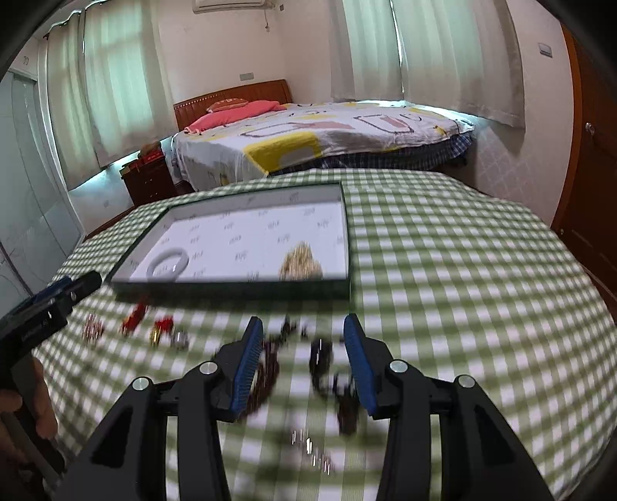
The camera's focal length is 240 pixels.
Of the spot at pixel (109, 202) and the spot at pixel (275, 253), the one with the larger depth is the spot at pixel (109, 202).
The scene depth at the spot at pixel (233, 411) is 6.0 cm.
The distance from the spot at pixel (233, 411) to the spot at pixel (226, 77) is 299.6 cm.
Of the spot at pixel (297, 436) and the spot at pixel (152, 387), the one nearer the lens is the spot at pixel (152, 387).
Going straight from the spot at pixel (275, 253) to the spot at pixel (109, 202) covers 266.1 cm.
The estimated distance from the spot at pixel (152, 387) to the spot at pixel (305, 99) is 294.4 cm.
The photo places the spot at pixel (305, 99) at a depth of 225.5 cm.
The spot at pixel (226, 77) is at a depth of 195.2 cm.
